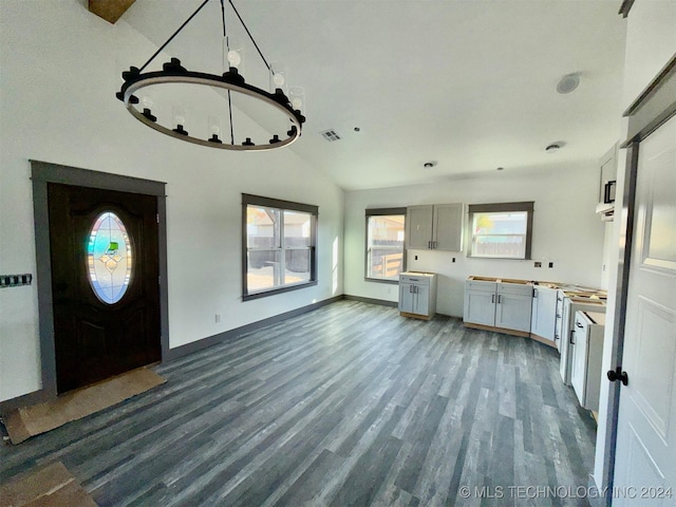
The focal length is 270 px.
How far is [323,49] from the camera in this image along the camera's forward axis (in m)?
2.71

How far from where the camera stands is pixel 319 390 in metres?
2.81

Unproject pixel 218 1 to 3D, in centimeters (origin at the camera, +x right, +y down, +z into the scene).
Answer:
(-107, -225, 241)

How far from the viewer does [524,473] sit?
1827 mm

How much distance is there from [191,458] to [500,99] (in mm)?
4350

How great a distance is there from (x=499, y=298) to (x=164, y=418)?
4.76m

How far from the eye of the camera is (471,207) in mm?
5039

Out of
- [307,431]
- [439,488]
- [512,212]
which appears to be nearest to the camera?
[439,488]

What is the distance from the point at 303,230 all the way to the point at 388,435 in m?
4.05

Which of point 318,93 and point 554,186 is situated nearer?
point 318,93

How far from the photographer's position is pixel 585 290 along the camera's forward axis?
386 cm

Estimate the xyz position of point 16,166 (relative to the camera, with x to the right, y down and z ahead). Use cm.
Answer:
(-275, -74, 231)

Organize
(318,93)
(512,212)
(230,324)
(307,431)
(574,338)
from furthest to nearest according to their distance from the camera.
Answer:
1. (512,212)
2. (230,324)
3. (318,93)
4. (574,338)
5. (307,431)

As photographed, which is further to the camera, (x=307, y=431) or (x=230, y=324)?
(x=230, y=324)

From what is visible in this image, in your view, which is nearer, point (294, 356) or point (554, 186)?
point (294, 356)

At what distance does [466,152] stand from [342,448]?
13.6 feet

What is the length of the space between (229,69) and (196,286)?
3036 millimetres

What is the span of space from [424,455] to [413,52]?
3.46 metres

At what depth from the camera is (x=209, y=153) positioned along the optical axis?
3.68 meters

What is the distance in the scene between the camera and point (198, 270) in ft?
11.9

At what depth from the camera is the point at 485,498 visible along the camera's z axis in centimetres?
166

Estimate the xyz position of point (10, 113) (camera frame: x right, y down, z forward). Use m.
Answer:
(-2.74, -1.17, 2.26)

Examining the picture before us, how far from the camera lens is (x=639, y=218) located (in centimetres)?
127
